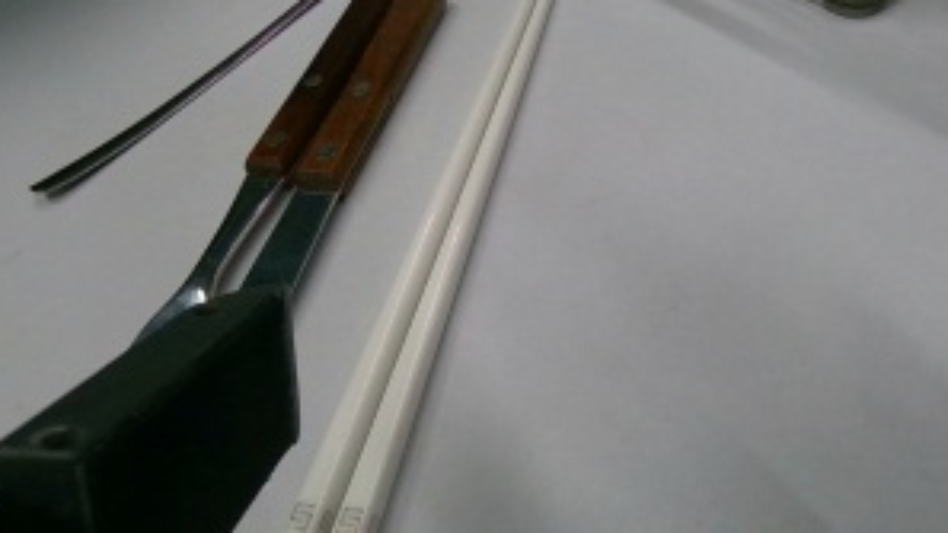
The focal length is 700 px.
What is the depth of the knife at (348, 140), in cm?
19.2
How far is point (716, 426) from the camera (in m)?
0.133
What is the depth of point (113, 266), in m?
0.188
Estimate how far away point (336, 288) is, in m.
0.170
